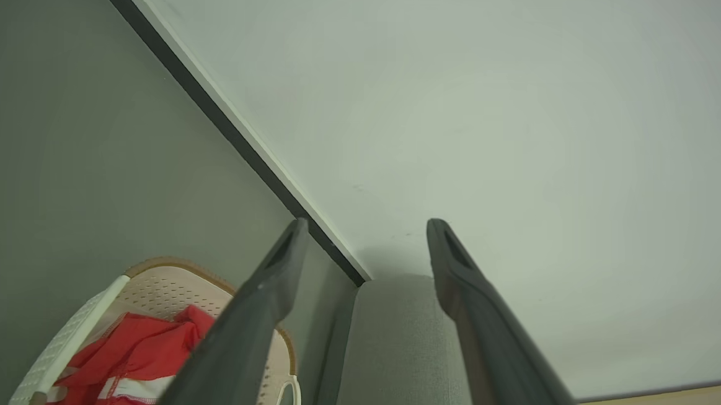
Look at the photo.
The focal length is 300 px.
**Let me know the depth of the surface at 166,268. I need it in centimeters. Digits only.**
35.5

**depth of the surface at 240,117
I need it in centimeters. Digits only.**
64.7

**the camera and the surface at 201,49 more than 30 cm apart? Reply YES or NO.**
YES

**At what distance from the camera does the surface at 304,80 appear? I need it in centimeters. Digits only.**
59.1

